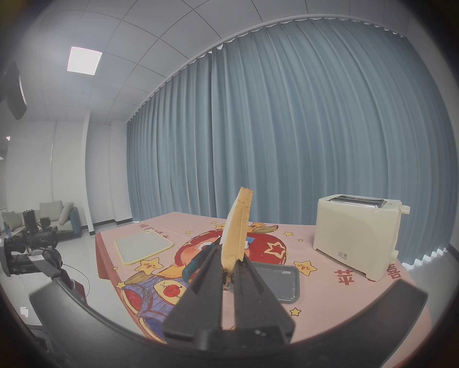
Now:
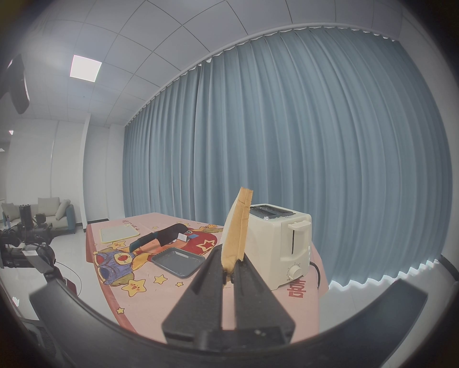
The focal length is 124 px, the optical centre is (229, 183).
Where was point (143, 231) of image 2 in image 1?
[176, 239]
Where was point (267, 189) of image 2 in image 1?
[299, 181]
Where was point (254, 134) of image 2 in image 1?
[281, 123]
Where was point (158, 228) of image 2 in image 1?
[193, 232]
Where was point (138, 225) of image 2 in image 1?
[164, 230]
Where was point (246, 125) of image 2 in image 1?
[272, 113]
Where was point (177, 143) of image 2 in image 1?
[190, 135]
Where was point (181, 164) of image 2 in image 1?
[197, 158]
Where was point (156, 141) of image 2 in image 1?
[164, 135]
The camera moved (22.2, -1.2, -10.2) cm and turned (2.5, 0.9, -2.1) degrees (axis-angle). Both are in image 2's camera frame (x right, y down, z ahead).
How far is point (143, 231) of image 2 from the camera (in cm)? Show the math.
Same point in image 1: (176, 239)
Lens distortion: too large to triangulate
Depth by eye: about 55.5 cm
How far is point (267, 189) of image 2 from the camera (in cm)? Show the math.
Same point in image 1: (299, 181)
Lens distortion: too large to triangulate
Depth by eye: about 102.2 cm
